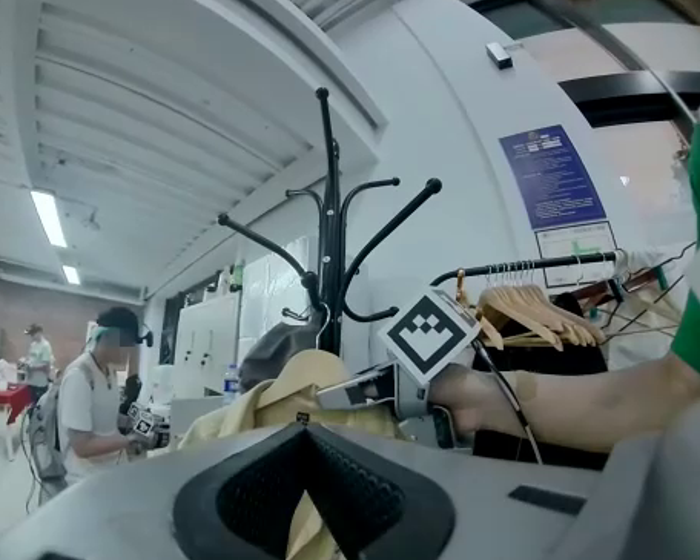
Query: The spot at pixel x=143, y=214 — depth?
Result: 1879 mm
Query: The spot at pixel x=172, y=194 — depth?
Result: 1722 mm
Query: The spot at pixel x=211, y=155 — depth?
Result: 1429 mm
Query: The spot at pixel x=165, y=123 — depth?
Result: 1066 mm
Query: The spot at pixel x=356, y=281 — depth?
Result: 949 mm
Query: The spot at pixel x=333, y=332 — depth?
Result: 362 mm
